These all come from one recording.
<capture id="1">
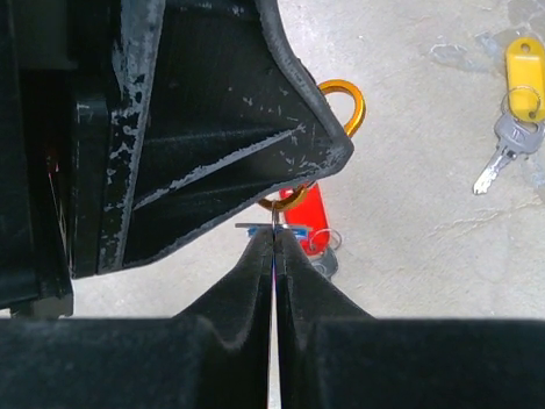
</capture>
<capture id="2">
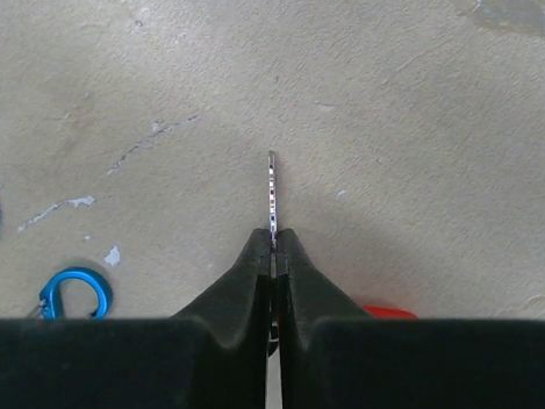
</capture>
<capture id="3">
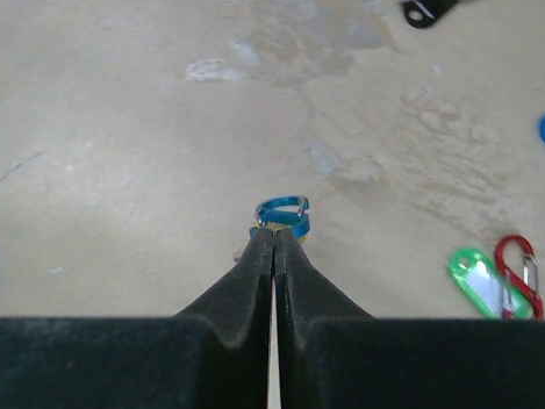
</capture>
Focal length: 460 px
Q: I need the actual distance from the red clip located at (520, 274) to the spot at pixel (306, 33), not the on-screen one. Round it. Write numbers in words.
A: eighteen centimetres
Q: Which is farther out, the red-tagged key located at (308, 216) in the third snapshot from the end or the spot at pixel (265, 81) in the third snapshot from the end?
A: the red-tagged key located at (308, 216) in the third snapshot from the end
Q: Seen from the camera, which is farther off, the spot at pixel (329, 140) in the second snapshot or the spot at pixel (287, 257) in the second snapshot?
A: the spot at pixel (329, 140) in the second snapshot
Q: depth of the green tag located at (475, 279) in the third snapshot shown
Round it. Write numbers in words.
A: twenty-four centimetres
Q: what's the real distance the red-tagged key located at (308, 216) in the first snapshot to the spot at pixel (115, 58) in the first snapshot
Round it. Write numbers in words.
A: nineteen centimetres
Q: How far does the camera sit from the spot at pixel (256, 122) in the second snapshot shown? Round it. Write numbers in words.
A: fifteen centimetres
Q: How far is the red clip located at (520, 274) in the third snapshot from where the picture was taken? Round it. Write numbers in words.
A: twenty-four centimetres
